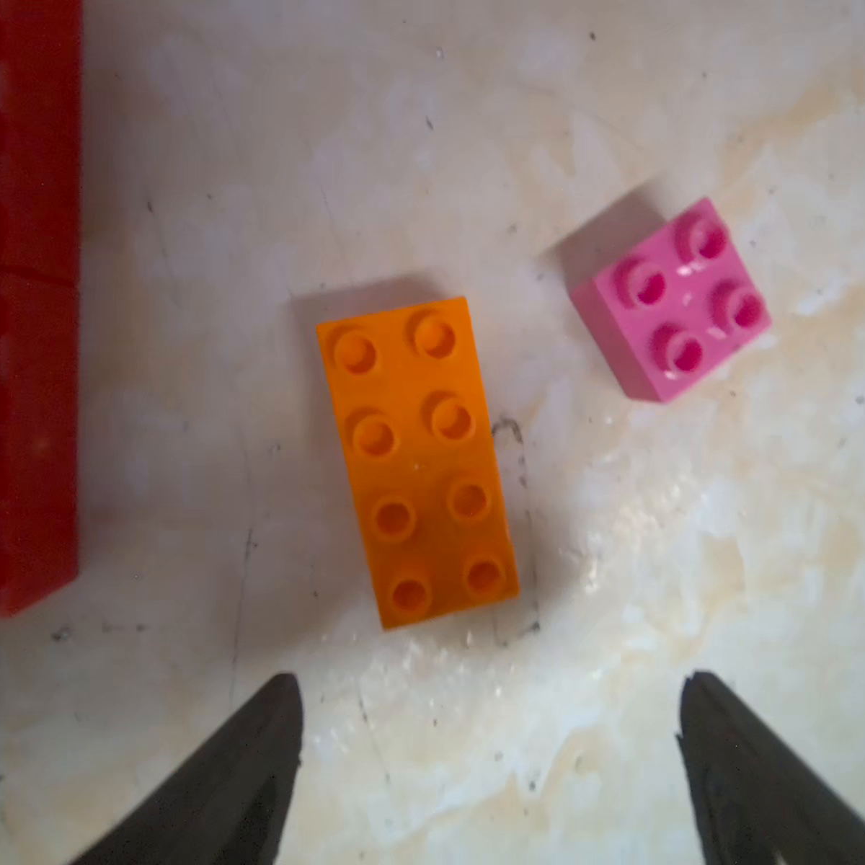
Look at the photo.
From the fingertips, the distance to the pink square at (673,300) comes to 8.8 cm.
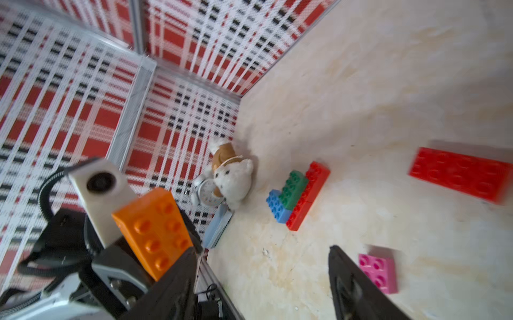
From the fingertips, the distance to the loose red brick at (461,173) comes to 20.0 cm.
